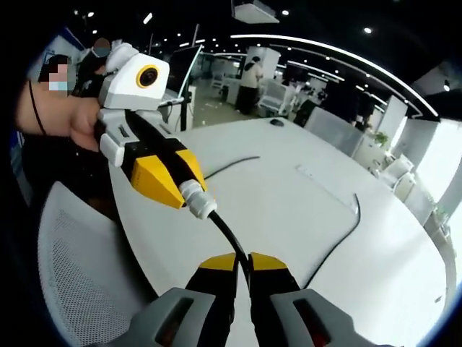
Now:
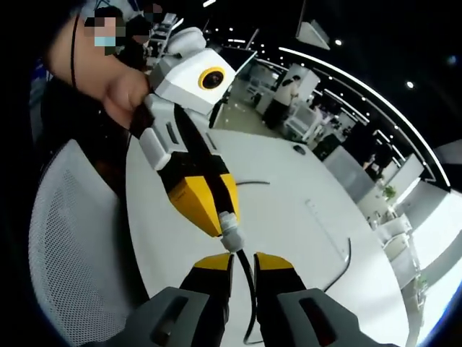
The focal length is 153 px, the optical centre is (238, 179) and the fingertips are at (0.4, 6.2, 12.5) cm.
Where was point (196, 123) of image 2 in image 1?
[148, 119]
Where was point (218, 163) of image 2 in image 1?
[173, 143]
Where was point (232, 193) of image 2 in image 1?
[191, 163]
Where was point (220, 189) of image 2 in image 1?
[176, 163]
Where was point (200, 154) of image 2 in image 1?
[153, 140]
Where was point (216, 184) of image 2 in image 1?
[171, 160]
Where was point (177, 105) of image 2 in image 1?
[127, 110]
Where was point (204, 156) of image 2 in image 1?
[158, 141]
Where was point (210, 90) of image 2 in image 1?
[149, 86]
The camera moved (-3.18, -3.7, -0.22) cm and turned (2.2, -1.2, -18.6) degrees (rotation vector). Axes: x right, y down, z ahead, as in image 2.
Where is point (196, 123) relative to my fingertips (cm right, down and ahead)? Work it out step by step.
Same point in image 1: (148, 119)
Lens distortion: too large to triangulate
Depth ≈ 15.0 cm
Right of the camera ≈ -4.4 cm
Down from the camera ≈ -5.9 cm
From the fingertips = (right, down, depth) - fingertips = (-4.4, -5.9, 15.0) - (0.4, 6.2, 12.5) = (-4.8, -12.1, 2.5) cm
Between the fingers? no
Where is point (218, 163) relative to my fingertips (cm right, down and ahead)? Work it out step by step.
Same point in image 1: (173, 143)
Lens distortion: too large to triangulate
Depth ≈ 14.5 cm
Right of the camera = (x - centre x) * depth / focal length = (218 - 238) * 14.5 / 153 = -1.9 cm
Down from the camera = (y - centre y) * depth / focal length = (163 - 179) * 14.5 / 153 = -1.5 cm
From the fingertips = (right, down, depth) - fingertips = (-1.9, -1.5, 14.5) - (0.4, 6.2, 12.5) = (-2.3, -7.7, 2.0) cm
Between the fingers? no
